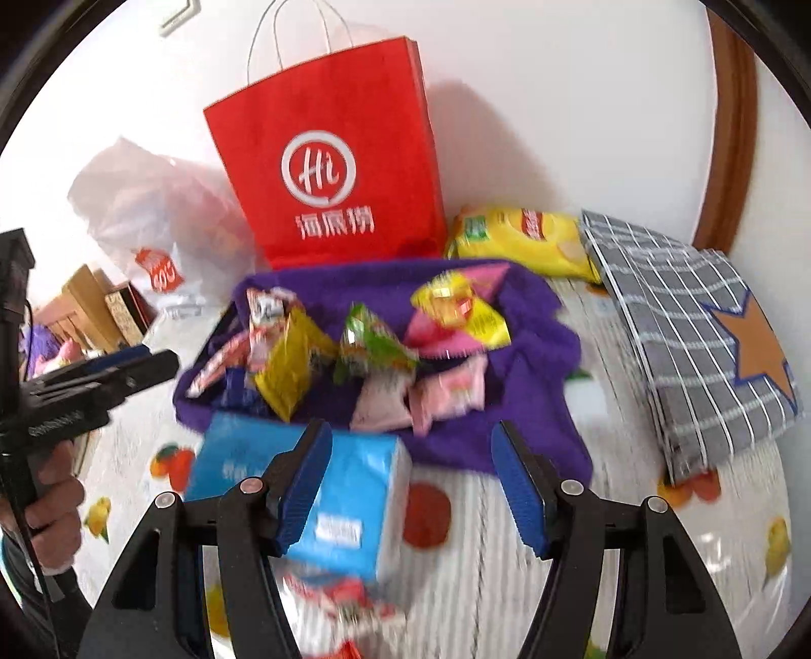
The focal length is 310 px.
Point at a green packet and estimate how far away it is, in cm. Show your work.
Pixel: (373, 342)
Opposite edges: (365, 305), (376, 371)
Span in pixels = √((376 - 365)² + (371 - 305)²) = 67 px
Real span ≈ 5.3 cm
Distance from the camera = focal length × real span / span in pixels = 310 × 5.3 / 67 = 24.5 cm
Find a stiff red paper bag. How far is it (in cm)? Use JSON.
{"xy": [330, 152], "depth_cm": 25.1}
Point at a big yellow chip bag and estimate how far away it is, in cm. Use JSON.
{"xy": [522, 244], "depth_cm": 32.5}
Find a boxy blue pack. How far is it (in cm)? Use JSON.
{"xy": [350, 487], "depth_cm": 16.0}
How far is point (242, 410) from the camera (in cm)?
24.2
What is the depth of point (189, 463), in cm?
24.0
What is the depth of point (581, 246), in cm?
32.0
